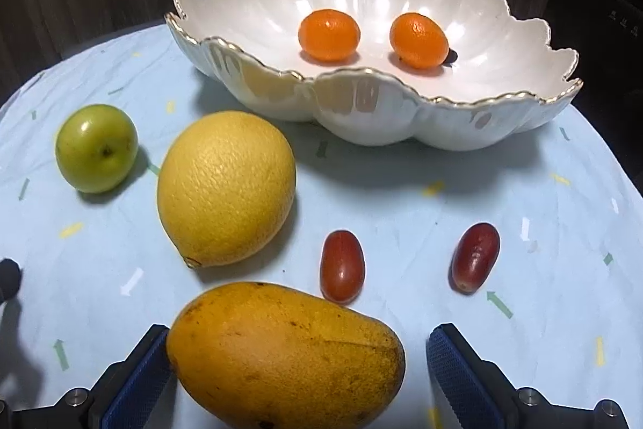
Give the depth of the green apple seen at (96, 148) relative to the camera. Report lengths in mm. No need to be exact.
137

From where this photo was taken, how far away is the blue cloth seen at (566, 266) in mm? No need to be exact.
131

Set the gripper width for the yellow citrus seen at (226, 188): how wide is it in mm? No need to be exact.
53

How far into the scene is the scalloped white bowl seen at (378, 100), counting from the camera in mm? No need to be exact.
110

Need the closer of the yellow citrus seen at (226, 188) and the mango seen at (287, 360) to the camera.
mango

